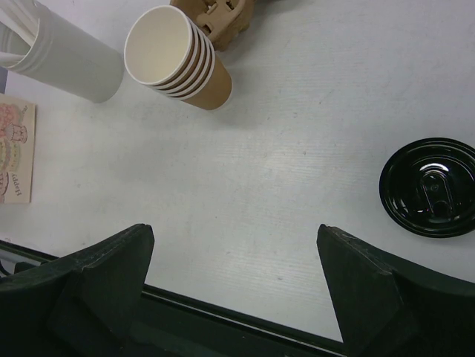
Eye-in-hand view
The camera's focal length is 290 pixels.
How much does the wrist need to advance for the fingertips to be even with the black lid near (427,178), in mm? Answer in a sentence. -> To be level with the black lid near (427,178), the gripper must still advance 100 mm.
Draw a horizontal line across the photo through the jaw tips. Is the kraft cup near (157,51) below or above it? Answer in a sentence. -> The kraft cup near (157,51) appears above the jaw tips in the photo.
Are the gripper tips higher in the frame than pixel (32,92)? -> No.
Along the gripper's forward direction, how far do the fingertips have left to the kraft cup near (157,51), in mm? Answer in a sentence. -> The forward offset of the kraft cup near (157,51) from the gripper's fingertips along the gripper's axis is 255 mm.
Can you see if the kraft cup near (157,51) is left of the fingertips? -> Yes
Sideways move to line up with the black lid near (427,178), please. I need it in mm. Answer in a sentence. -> Measured left/right from the fingertips, the black lid near (427,178) sits 191 mm to the right.
